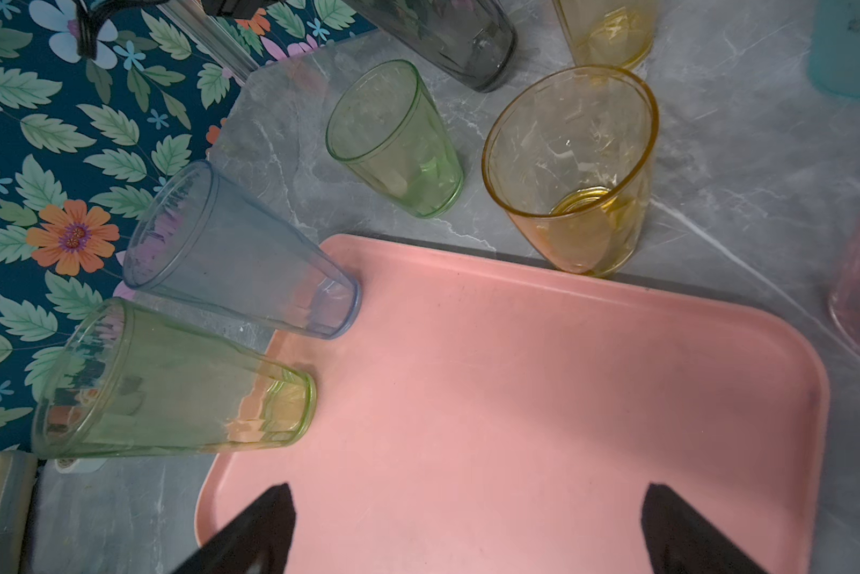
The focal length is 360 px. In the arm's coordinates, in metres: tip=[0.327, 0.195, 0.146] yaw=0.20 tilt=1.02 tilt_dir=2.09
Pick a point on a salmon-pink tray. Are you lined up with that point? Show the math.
Salmon-pink tray: at (522, 392)
Spot straight below the gripper: (568, 497)
Error right in the picture ≈ -0.021 m
Error up in the picture ≈ 0.056 m
Picture right, in the arm's axes = (cos(yaw), sin(yaw)) = (cos(0.20), sin(0.20)) = (0.980, 0.199)
Picture up, in the arm's axes = (-sin(yaw), cos(yaw)) = (-0.199, 0.980)
Move = error right · picture right + error up · picture up = -0.021 · (0.980, 0.199) + 0.056 · (-0.199, 0.980) = (-0.032, 0.051) m
New position = tip + move = (0.327, 0.195) + (-0.032, 0.051) = (0.295, 0.246) m
Length of the move = √((-0.032)² + 0.051²) = 0.060 m
Lined up (within 0.02 m)? 0.060 ≥ 0.02, so no
